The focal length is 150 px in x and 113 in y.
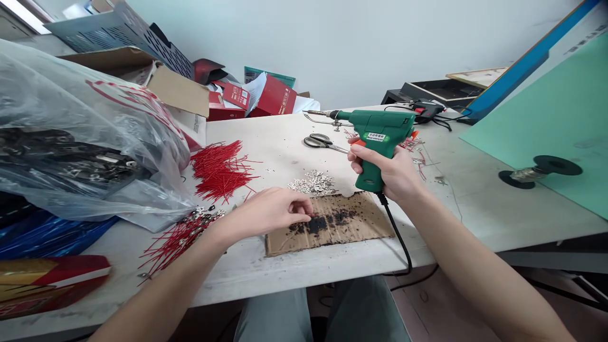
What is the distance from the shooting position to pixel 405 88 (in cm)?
85.4

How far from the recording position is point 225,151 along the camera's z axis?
0.40 m

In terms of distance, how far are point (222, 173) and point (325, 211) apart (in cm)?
25.3

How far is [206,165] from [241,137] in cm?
16.2

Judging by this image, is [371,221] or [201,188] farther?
[201,188]

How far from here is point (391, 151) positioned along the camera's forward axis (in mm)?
219

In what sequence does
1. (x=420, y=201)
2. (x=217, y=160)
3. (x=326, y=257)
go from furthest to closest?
(x=217, y=160)
(x=326, y=257)
(x=420, y=201)

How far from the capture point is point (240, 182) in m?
0.34

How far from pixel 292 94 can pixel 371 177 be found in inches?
41.60

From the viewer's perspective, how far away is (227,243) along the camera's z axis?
17.3cm

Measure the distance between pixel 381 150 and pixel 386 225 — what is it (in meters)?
0.17

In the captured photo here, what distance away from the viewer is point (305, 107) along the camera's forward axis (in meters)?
1.04

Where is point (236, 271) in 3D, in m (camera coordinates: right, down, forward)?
(-0.100, 0.197, 0.226)

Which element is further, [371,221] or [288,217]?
[371,221]

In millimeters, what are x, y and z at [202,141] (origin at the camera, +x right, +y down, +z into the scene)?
(-281, -111, 422)

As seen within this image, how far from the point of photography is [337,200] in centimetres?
29.3

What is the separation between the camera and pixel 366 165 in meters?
0.24

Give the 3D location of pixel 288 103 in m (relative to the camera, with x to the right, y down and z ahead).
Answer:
(-0.095, -0.584, 0.979)

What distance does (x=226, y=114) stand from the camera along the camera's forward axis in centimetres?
83.1

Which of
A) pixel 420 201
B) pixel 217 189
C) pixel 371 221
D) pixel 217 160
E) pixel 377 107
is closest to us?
pixel 420 201

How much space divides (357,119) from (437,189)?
0.869 ft

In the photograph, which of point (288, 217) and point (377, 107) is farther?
point (377, 107)

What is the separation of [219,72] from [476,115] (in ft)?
3.81
